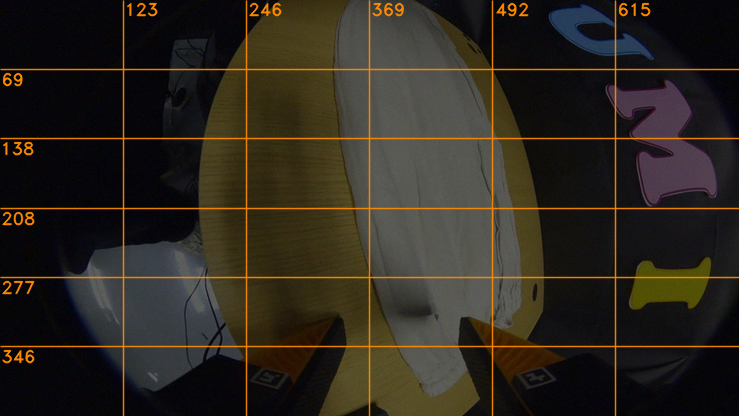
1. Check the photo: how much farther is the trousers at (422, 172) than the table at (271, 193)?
About 3.5 in
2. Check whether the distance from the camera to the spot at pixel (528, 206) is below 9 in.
Nope
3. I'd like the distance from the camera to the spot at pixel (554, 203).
About 22.0 in
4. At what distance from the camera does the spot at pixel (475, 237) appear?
About 10.6 in
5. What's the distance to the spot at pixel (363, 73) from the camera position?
About 7.8 in
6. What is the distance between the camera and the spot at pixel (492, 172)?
About 13.5 in
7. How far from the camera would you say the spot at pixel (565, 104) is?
About 18.9 in
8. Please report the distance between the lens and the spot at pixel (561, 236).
About 20.7 in
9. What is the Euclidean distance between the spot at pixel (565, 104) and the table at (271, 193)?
About 33.8 in
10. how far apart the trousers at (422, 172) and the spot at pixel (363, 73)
About 5.2 in
